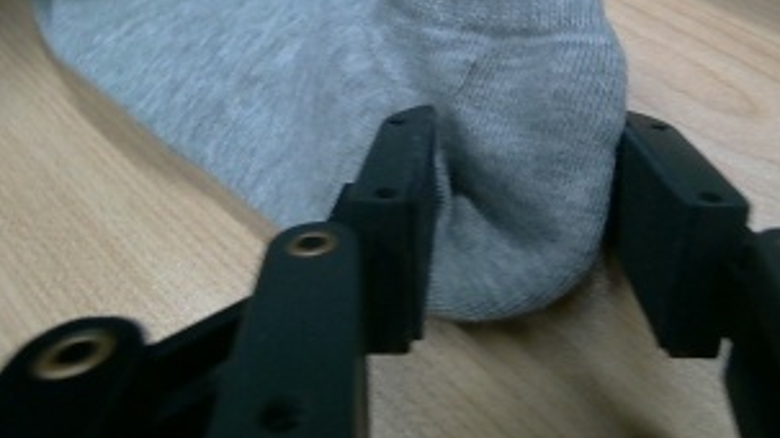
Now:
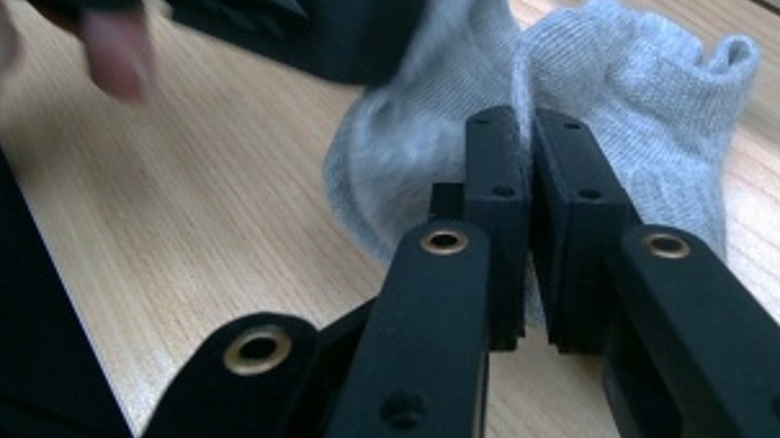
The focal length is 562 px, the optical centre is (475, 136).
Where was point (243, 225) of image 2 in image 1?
[5, 61]
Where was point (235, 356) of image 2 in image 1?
on the gripper
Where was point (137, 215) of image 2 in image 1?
out of view
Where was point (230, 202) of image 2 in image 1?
out of view
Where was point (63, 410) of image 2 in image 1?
out of view
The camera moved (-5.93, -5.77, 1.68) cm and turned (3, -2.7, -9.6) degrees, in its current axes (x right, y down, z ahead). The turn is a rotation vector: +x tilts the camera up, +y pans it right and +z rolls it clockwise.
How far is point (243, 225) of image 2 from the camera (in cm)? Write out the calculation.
Match in image 1: (5, 61)
Lens distortion: small
Corrected for the turn = (5, 61) rotated by (-3, 2.7, 9.6) degrees = (68, 21)
Shift in y = 21 − 225 = -204 px
Pixels from centre = 21 − 136 = -115 px
Depth = (focal length × move down − pixels from centre × move ahead) ÷ shift = (562 × (-5.77) − (-115) × 1.68) ÷ (-204) = (-3242.74 − (-193.2)) ÷ (-204) = -3049.54 ÷ (-204) = 14.9 cm
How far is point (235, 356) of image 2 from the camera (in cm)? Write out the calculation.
Match in image 1: it moves with the camera, so can't triangulate
Depth by eye ≈ 5.4 cm
